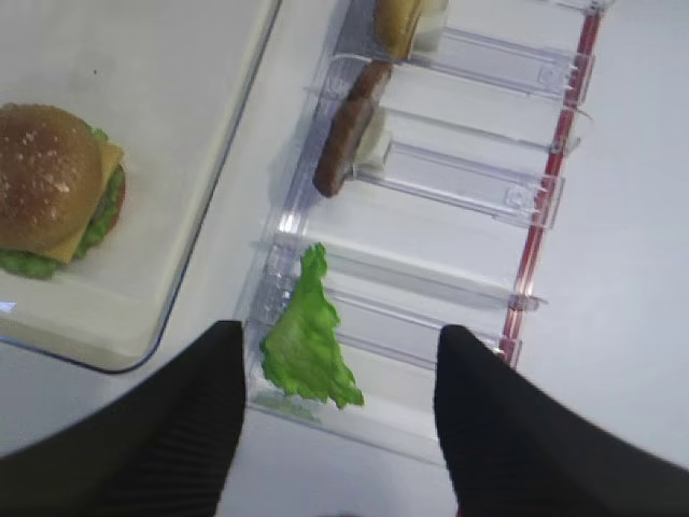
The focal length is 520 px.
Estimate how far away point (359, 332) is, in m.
0.362
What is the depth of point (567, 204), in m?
0.371
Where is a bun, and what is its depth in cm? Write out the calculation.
Location: (51, 177)
Opposite edges: (51, 107), (51, 247)
Size in pixels = 247 - 107 = 140 px
Actual size ≈ 8.6 cm
Depth = focal length · actual size / size in pixels = 520 · 8.6 / 140 = 31.9 cm
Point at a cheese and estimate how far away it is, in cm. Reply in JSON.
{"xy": [62, 252], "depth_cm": 32.6}
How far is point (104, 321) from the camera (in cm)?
36.9
